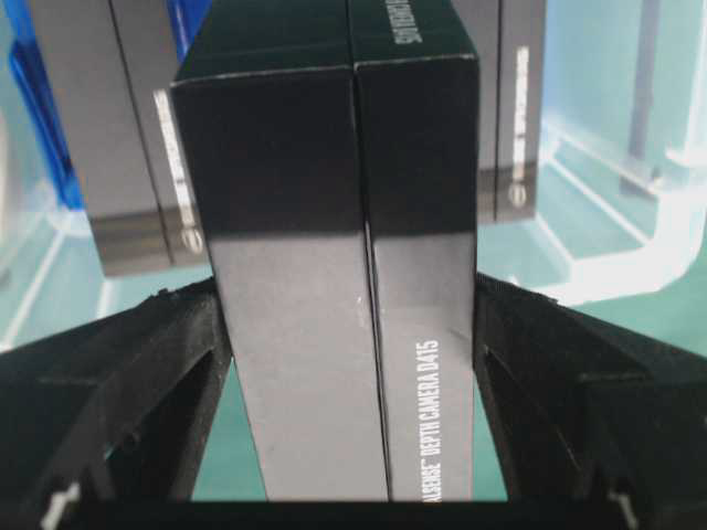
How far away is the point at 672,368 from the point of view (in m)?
0.096

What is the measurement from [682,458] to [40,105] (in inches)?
13.91

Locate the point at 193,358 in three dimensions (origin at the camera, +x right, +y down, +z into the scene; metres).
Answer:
(-0.028, 0.019, 0.133)

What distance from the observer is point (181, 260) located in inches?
12.94

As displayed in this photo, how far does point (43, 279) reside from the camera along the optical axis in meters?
0.343

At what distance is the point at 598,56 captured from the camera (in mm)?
365

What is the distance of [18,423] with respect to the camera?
9.0cm

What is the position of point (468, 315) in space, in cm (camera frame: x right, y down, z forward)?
(2.6, 1.2, 14.6)

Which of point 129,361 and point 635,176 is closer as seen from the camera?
point 129,361

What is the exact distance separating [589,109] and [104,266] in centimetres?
25.9

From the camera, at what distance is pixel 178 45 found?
0.943ft

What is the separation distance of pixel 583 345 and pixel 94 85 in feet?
0.795

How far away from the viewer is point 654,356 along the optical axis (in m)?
0.101

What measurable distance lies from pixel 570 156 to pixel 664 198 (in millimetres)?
83

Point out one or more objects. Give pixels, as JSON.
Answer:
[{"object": "box", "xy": [330, 243]}]

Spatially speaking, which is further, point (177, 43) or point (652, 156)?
point (652, 156)

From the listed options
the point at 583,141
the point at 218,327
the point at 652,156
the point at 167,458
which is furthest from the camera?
the point at 583,141

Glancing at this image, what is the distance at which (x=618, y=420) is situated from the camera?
0.088 meters
